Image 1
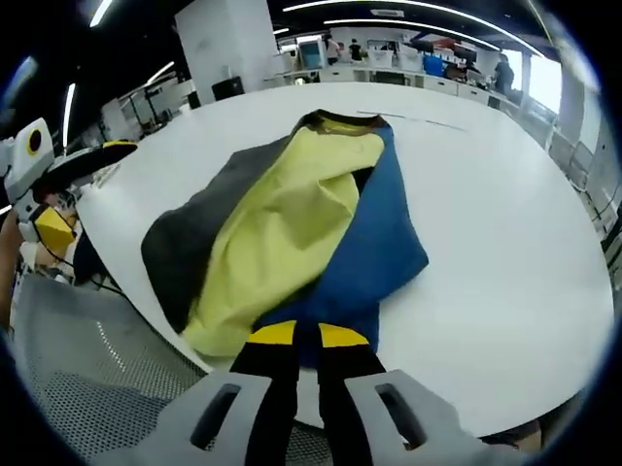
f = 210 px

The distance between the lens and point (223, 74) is eighty inches.
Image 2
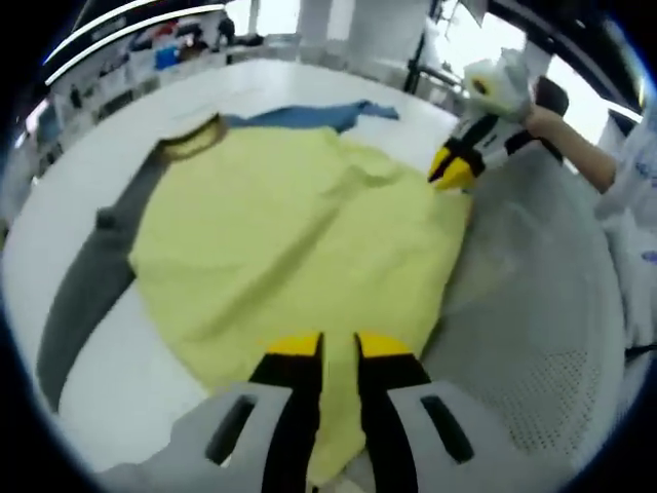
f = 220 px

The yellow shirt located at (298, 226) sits eight inches from the camera.
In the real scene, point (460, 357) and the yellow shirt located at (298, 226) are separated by eight inches, point to point.
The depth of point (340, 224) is nine inches.
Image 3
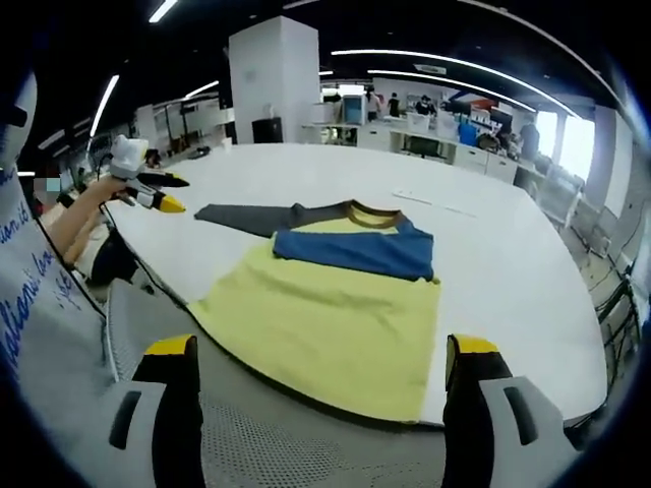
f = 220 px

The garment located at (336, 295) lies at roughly thirteen inches from the camera.
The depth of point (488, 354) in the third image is three inches.
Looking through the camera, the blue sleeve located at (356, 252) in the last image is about sixteen inches away.
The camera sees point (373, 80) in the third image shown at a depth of two hundred two inches.
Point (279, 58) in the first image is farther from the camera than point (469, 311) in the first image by sixty-seven inches.
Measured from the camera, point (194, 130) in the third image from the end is twenty-five inches away.
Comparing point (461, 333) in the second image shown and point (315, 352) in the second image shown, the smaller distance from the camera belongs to point (315, 352) in the second image shown.
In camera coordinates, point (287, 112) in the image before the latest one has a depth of fourteen inches.
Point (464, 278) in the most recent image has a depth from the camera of fourteen inches.
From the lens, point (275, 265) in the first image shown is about seven inches away.
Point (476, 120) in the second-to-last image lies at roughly eight inches from the camera.
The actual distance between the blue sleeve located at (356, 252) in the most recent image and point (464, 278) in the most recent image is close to nine inches.
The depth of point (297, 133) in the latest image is one hundred twelve inches.
